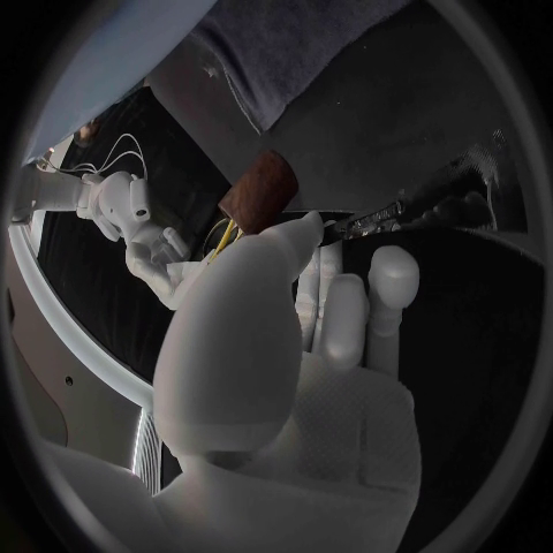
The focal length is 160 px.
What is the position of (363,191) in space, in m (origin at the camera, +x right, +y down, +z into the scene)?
(0.108, -0.088, 0.173)

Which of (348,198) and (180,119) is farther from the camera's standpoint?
(180,119)

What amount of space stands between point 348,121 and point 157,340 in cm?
138.2

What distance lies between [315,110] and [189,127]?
50.5 cm

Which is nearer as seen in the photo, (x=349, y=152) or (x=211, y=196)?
(x=349, y=152)

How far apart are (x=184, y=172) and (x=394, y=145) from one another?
1172mm

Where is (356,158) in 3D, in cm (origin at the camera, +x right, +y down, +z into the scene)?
(8.7, -10.7, 14.5)

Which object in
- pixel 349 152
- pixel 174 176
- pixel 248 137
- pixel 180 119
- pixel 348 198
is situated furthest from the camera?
pixel 174 176

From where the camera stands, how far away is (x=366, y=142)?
0.394ft

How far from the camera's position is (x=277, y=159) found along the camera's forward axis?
0.237 m

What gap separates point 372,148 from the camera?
12.0cm

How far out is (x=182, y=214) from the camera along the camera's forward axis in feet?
3.118

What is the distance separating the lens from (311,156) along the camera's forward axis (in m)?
0.194

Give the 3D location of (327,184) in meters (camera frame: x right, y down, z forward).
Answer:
(0.074, -0.112, 0.217)

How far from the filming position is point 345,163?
6.39 inches

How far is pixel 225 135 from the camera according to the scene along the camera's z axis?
1.005ft

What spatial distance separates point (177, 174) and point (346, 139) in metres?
1.133

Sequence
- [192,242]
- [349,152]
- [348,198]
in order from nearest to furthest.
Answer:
[349,152], [348,198], [192,242]

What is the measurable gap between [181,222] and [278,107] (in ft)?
3.517

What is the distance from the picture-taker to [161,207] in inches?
34.68

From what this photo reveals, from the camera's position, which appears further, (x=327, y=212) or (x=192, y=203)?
(x=192, y=203)

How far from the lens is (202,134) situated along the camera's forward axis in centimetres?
38.0

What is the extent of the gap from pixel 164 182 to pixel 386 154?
121.3cm
